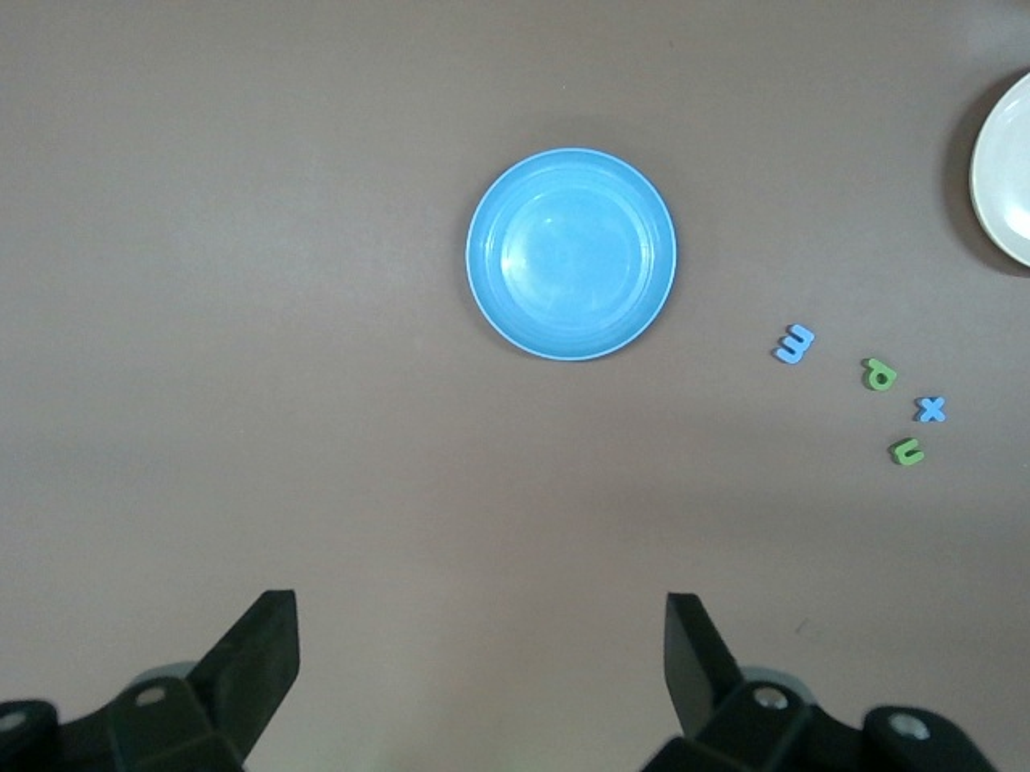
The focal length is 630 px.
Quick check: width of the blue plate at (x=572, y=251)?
My estimate is 7.8in.

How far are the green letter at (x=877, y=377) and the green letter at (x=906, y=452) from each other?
About 3.3in apart.

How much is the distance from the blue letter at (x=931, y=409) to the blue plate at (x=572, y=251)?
They're about 15.5in apart.

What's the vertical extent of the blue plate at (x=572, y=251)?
It stands 0.8in high.

